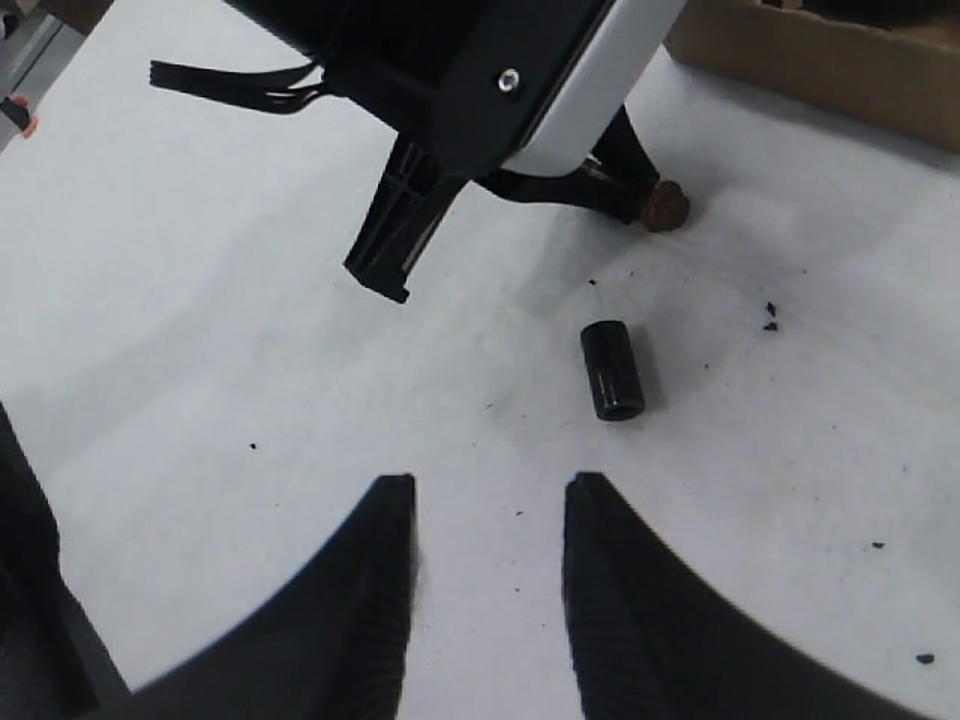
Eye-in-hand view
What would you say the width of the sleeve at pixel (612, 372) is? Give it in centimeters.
1.8
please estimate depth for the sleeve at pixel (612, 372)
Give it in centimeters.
26.2
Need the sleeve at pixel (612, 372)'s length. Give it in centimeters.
3.7
